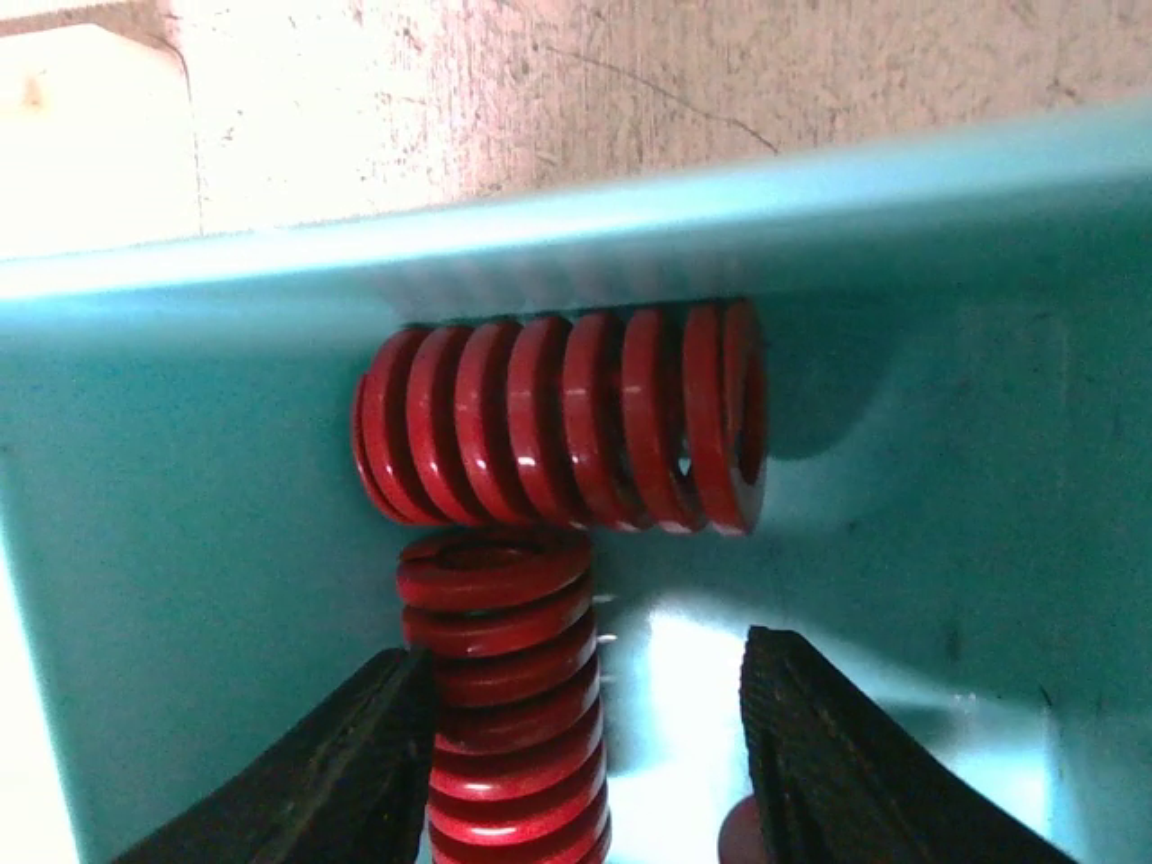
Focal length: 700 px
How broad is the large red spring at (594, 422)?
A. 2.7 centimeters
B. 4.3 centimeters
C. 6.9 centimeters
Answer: A
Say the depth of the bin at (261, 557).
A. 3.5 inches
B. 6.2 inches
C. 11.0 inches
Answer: A
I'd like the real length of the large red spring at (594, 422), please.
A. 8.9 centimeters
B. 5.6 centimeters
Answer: B
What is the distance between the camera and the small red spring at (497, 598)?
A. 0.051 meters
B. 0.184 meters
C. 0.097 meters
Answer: C
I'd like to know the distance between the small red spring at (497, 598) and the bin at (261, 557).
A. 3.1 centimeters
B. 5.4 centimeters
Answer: A
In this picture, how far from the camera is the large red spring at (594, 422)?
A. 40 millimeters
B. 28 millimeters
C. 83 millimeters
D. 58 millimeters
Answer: C
